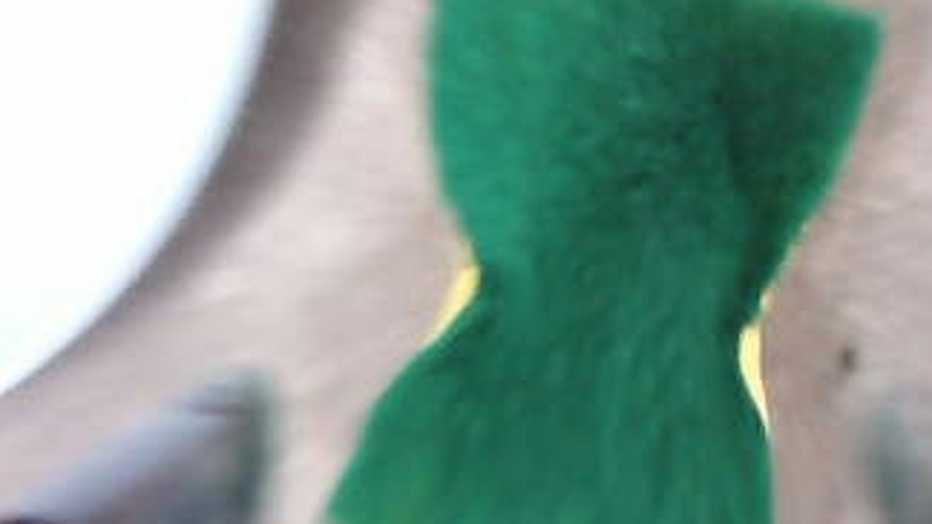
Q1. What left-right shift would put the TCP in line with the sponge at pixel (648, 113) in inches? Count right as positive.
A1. 0.4

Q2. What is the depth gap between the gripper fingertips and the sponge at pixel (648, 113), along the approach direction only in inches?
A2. 2.2

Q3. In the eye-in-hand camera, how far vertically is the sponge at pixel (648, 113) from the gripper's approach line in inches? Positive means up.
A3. 0.4

